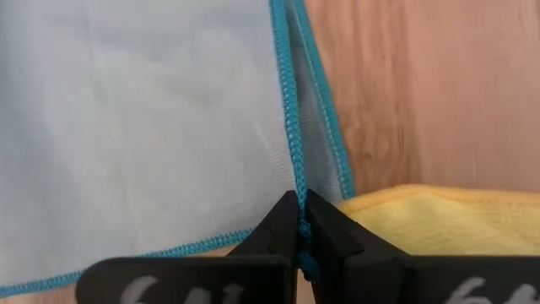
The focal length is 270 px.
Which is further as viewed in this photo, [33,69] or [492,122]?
[33,69]

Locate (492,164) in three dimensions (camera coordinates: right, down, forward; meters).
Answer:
(0.082, 0.004, 0.100)

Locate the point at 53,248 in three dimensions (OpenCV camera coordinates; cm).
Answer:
(-11.4, 4.9, 14.0)

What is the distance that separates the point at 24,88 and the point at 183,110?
0.09 metres

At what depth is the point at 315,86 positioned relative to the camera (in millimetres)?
116

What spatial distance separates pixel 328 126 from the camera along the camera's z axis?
114 millimetres

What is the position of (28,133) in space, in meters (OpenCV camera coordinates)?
(-0.130, -0.012, 0.143)

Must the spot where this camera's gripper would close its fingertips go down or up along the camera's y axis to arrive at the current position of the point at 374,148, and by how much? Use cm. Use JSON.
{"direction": "up", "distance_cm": 2.2}

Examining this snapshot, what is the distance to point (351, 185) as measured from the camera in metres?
0.11

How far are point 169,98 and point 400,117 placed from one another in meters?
0.10

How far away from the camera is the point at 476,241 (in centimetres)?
9.4

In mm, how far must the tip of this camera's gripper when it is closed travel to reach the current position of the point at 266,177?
20

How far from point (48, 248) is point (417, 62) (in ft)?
0.65

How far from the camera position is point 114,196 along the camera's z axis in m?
0.14

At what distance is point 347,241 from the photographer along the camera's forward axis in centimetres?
6.4

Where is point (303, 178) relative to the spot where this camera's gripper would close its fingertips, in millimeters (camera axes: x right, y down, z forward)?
(3, -9, 4)

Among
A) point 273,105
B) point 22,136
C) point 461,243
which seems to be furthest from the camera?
point 22,136

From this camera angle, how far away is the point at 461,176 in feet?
0.34

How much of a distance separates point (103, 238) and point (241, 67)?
0.360 ft

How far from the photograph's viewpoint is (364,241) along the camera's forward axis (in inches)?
2.50

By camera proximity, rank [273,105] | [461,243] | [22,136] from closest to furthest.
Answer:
[461,243] → [273,105] → [22,136]

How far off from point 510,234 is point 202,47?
0.14m

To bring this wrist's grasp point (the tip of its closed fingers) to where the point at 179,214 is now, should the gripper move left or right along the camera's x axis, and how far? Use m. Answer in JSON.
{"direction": "left", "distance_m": 0.055}

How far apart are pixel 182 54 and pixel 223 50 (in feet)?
0.07

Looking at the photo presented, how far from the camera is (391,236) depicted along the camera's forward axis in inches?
3.90

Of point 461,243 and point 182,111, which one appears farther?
point 182,111

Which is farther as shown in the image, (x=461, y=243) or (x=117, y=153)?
(x=117, y=153)
